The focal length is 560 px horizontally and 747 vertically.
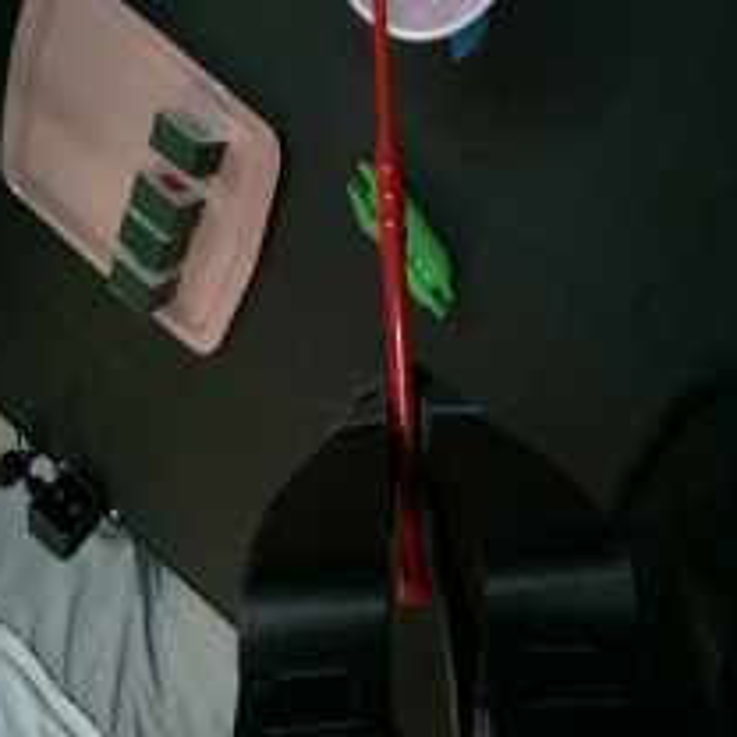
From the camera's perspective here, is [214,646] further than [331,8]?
Yes

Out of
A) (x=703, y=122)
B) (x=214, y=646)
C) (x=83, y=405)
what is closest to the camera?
(x=703, y=122)

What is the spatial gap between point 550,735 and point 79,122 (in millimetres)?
460

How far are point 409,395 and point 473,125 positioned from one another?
0.257 m

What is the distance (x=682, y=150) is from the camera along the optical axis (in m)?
0.316

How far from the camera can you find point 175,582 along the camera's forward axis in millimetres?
679

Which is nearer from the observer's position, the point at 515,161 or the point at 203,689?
the point at 515,161

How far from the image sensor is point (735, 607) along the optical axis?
0.996ft

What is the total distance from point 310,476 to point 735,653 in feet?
1.028

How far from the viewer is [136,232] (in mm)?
387

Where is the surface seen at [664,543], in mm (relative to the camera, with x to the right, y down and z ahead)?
(200, 89, 374)

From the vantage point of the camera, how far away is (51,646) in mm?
717

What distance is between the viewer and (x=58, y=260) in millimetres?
460

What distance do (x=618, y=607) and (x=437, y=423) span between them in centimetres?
4.6

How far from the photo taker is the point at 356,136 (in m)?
0.365

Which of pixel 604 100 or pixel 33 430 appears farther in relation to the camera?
pixel 33 430

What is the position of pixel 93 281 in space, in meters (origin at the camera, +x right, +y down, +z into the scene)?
(-0.225, -0.054, 0.455)

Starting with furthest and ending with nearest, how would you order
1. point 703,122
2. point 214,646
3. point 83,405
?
point 214,646 > point 83,405 > point 703,122

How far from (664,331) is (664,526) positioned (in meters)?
0.101

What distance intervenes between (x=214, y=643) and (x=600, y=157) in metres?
0.587

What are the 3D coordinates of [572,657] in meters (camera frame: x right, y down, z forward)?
(0.026, 0.028, 0.072)

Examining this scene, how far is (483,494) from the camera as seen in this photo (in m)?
0.087

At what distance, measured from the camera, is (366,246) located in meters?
0.383
